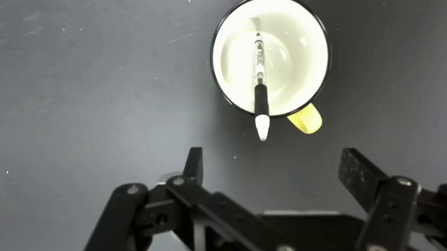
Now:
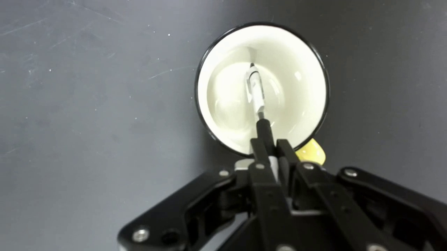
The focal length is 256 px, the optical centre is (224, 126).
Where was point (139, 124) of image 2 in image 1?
[158, 83]
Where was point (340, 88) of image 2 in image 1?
[347, 61]
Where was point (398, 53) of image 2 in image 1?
[408, 30]
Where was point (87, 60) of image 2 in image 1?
[114, 21]
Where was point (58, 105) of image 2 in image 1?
[87, 62]
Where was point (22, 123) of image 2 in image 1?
[57, 76]
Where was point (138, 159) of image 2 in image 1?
[156, 115]
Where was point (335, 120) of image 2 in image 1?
[339, 92]
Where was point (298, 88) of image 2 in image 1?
[304, 56]
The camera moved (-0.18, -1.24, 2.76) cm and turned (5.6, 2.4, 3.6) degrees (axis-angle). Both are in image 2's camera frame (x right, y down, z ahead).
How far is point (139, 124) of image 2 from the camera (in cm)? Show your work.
Same point in image 1: (158, 83)
Lens distortion: small
With the camera's turn undone = (158, 83) rotated by (-5.6, -2.4, -3.6) degrees = (145, 113)
Parallax in y = 113 - 124 = -11 px
Pixels from centre = 113 - 126 = -13 px
Depth = (focal length * move down - pixels from centre * move ahead) / parallax = (256 * (-1.24) - (-13) * 2.76) / (-11) = (-317.44 - (-35.88)) / (-11) = -281.56 / (-11) = 25.6 cm
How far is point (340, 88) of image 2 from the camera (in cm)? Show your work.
Same point in image 1: (347, 61)
Lens distortion: small
With the camera's turn undone = (347, 61) rotated by (-5.6, -2.4, -3.6) degrees = (328, 81)
Parallax in x = 328 - 340 = -12 px
Pixels from centre = 328 - 224 = 104 px
Depth = (focal length * move right - pixels from centre * move ahead) / parallax = (256 * (-0.18) - 104 * 2.76) / (-12) = (-46.08 - 287.04) / (-12) = -333.12 / (-12) = 27.8 cm
